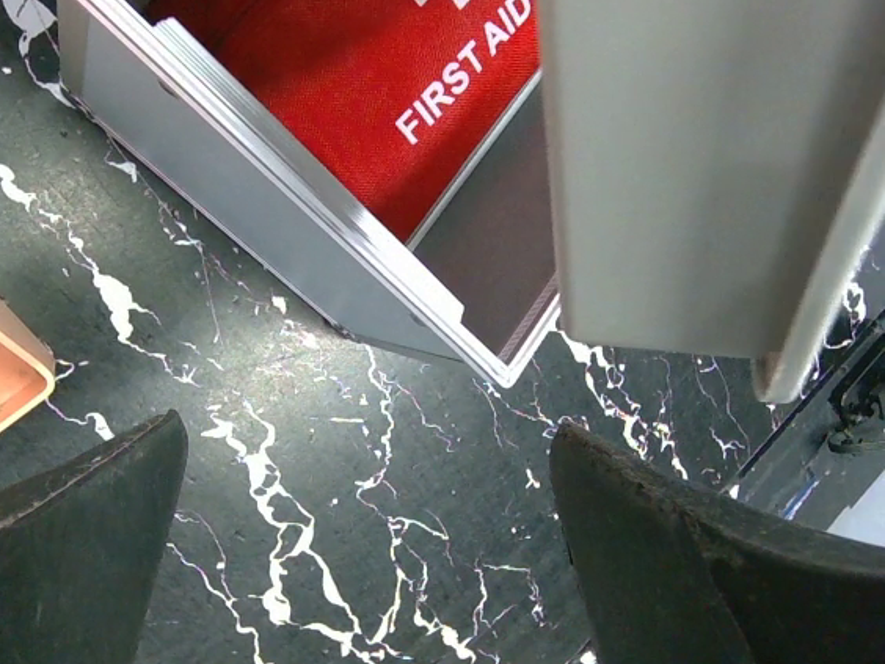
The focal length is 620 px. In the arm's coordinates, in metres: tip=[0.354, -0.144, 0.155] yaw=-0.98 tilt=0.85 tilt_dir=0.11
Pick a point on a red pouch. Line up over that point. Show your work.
Red pouch: pixel (391, 72)
Where the gripper would land: (222, 359)
Error right in the picture ≈ 0.062 m
Error up in the picture ≈ 0.119 m
Picture right, in the arm's axes = (cos(yaw), sin(yaw)) = (cos(-0.98), sin(-0.98)) = (0.557, -0.830)
Picture up, in the arm's axes = (-sin(yaw), cos(yaw)) = (0.830, 0.557)
Move = error right × picture right + error up × picture up = 0.062 × (0.557, -0.830) + 0.119 × (0.830, 0.557) = (0.133, 0.015) m
New position = tip + move = (0.354, -0.144) + (0.133, 0.015) = (0.487, -0.129) m
Length of the move = √(0.133² + 0.015²) = 0.134 m
Lined up before moving (within 0.02 m)? 0.134 ≥ 0.02, so no
